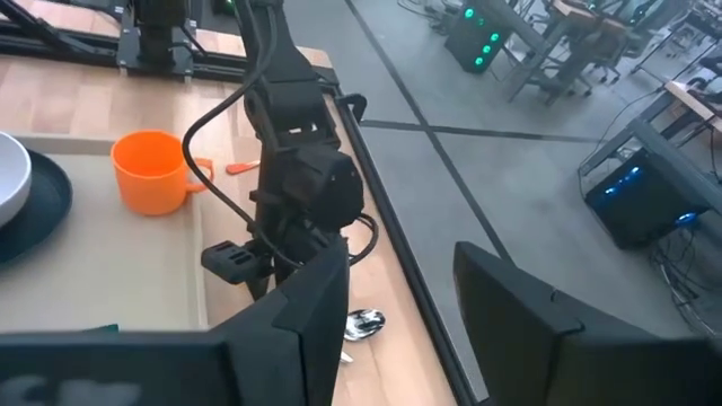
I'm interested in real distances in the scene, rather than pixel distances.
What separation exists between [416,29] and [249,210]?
3.818 metres

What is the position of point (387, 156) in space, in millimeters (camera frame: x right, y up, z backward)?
(157, 286, -2278)

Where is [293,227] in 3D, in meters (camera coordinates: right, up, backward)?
(-0.077, -0.029, -0.410)

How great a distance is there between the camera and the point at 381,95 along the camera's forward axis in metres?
2.730

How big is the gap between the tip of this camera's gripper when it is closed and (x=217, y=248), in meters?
0.333

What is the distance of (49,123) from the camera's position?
1.802 feet

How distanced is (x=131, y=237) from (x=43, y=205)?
0.104 m

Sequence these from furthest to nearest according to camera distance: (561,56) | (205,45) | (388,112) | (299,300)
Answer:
(561,56)
(388,112)
(205,45)
(299,300)

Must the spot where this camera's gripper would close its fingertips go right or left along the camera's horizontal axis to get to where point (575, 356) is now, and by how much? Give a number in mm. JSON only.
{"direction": "right", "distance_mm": 21}

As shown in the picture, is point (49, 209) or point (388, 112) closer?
point (49, 209)

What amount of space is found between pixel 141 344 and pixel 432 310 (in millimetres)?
570

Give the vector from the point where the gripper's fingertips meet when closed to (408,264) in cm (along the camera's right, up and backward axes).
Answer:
(6.8, -8.7, -50.2)

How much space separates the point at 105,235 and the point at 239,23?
12.68 inches

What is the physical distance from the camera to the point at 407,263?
24.12 inches

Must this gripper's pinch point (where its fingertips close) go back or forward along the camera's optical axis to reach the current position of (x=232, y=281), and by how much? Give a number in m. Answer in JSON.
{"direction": "forward", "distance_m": 0.258}

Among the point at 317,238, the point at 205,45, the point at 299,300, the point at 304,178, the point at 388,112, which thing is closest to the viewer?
the point at 299,300

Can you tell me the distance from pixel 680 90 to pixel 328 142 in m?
3.076

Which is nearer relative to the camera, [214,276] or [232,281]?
[232,281]

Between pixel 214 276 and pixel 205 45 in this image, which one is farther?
pixel 205 45

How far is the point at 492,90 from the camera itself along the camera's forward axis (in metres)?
3.506

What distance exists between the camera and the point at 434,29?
13.216 ft

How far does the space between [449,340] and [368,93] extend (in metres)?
2.369

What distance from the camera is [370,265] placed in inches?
23.38

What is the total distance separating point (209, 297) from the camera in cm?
46.9

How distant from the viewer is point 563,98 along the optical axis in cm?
399.2

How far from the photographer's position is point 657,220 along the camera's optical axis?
7.738 feet

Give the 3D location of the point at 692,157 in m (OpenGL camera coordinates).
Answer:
(2.442, 0.329, -2.655)
